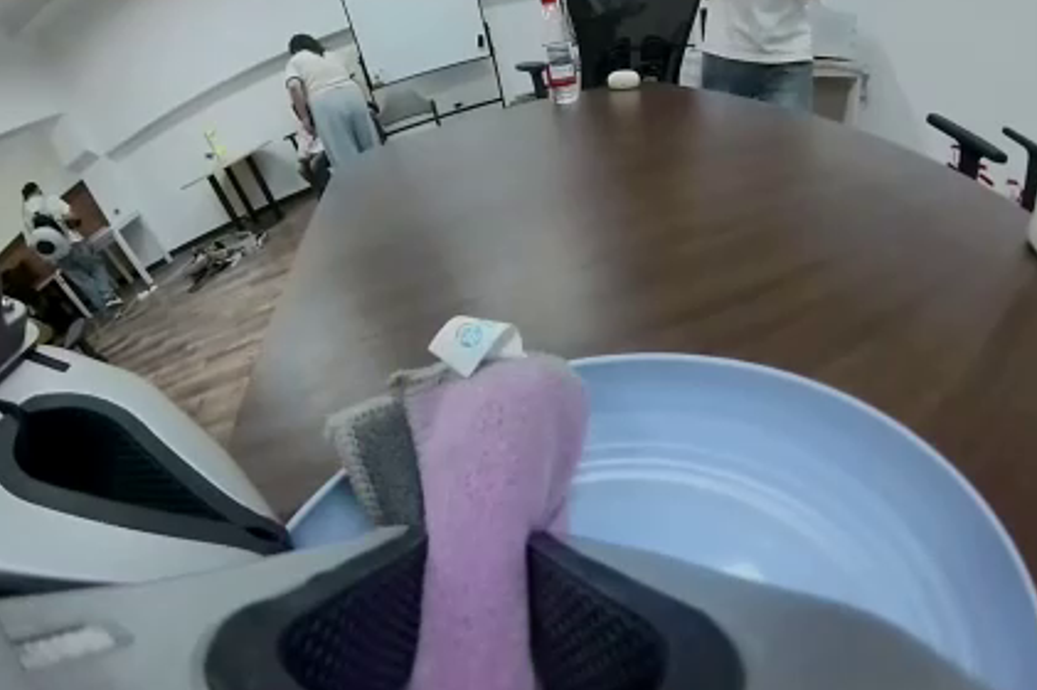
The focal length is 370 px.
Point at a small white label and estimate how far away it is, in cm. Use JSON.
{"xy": [471, 338], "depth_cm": 12.1}
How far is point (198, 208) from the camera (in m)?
3.54
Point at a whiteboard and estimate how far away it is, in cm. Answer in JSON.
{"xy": [422, 25], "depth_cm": 289.4}
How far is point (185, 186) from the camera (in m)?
3.31
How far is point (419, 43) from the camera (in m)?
2.99
